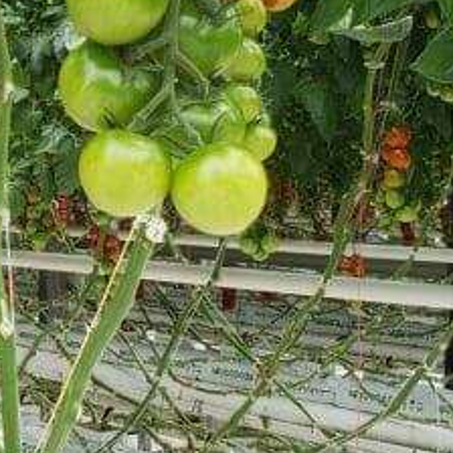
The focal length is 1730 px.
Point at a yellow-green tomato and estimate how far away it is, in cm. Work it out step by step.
Location: (124, 172)
Edge pixels: (79, 154), (166, 189)
Apparent span = sqrt((166 - 79)**2 + (189 - 154)**2) = 94 px
Physical span ~ 5.3 cm
Distance from the camera = focal length * physical span / apparent span = 1730 * 5.3 / 94 = 97.5 cm
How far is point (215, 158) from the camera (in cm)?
98.1
